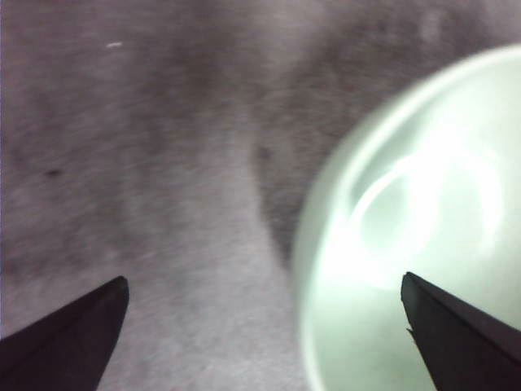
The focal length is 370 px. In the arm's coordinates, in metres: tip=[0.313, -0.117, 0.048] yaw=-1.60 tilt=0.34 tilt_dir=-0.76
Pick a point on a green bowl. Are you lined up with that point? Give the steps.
Green bowl: pixel (417, 193)
Where the gripper would land: (253, 262)
Error right in the picture ~ 0.069 m
Error up in the picture ~ 0.027 m
Picture right, in the arm's axes = (cos(yaw), sin(yaw)) = (cos(-1.60), sin(-1.60)) = (-0.029, -1.000)
Picture up, in the arm's axes = (-sin(yaw), cos(yaw)) = (1.000, -0.029)
Move = error right * picture right + error up * picture up = 0.069 * (-0.029, -1.000) + 0.027 * (1.000, -0.029) = (0.025, -0.070) m
Target = tip + move = (0.313, -0.117) + (0.025, -0.070) = (0.338, -0.187) m
Length of the move = sqrt(0.025**2 + (-0.070)**2) = 0.074 m
Lined up (within 0.02 m)? 0.074 >= 0.02, so no
